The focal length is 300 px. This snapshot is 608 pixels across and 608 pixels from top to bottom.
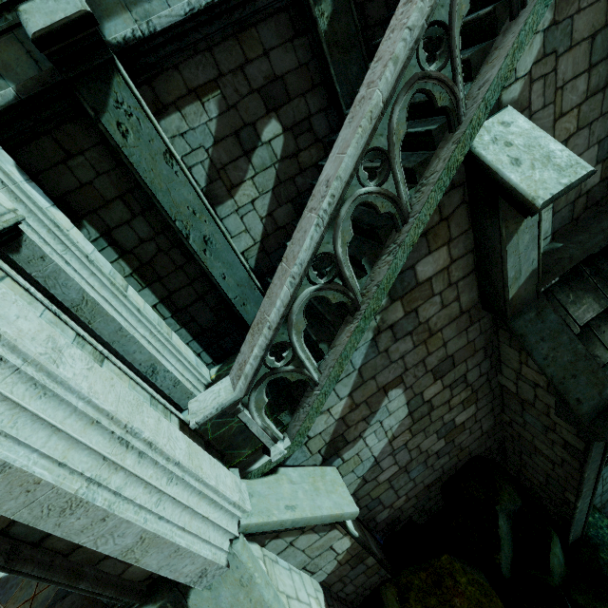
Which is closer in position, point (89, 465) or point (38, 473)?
point (38, 473)

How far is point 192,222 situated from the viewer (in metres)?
4.77

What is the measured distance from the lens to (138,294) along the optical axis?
5.13 m

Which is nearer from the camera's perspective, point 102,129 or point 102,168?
point 102,129

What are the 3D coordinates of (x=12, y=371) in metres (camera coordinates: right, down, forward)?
(-1.89, 0.44, 1.97)

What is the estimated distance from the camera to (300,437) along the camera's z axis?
4.07 metres

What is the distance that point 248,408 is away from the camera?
365 centimetres

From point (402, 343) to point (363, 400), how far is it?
3.42 feet

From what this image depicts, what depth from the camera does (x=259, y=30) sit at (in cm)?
429

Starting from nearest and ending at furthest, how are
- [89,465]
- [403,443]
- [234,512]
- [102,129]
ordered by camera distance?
[89,465]
[234,512]
[102,129]
[403,443]

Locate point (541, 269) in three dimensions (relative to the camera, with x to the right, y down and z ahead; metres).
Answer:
(3.22, -0.47, 4.12)

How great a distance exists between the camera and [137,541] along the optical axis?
2.58 meters

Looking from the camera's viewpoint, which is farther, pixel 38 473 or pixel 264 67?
pixel 264 67

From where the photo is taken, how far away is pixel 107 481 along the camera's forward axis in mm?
2369

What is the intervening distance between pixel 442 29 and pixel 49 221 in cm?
468

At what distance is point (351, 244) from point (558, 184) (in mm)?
2135

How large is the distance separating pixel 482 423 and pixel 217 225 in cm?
651

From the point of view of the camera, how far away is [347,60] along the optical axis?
4.64 m

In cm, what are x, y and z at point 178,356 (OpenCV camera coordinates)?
(-209, 87, 504)

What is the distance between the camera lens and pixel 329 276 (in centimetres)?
336

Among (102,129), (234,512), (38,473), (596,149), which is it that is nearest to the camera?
(38,473)

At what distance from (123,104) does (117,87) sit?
17 cm

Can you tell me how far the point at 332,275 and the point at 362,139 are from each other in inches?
52.6
